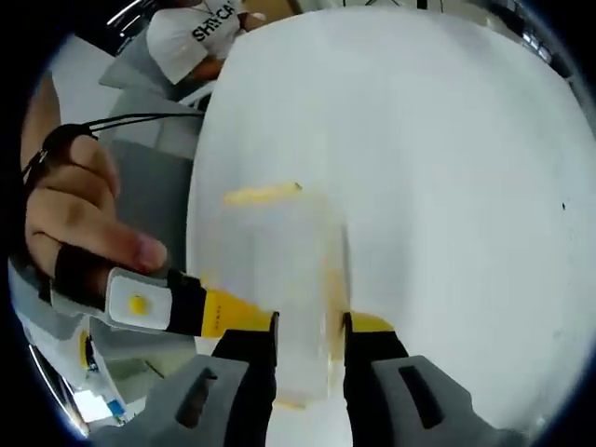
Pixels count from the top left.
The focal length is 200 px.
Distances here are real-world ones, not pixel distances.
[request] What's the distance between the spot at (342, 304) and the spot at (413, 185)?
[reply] 13.8 centimetres
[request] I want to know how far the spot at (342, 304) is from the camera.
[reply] 18.3 centimetres
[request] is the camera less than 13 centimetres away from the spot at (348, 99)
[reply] nope
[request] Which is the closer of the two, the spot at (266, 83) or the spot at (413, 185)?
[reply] the spot at (413, 185)
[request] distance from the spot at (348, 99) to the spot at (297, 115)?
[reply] 6.7 centimetres
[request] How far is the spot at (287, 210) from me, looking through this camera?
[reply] 21.0 centimetres
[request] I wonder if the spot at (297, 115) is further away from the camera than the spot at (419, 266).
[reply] yep
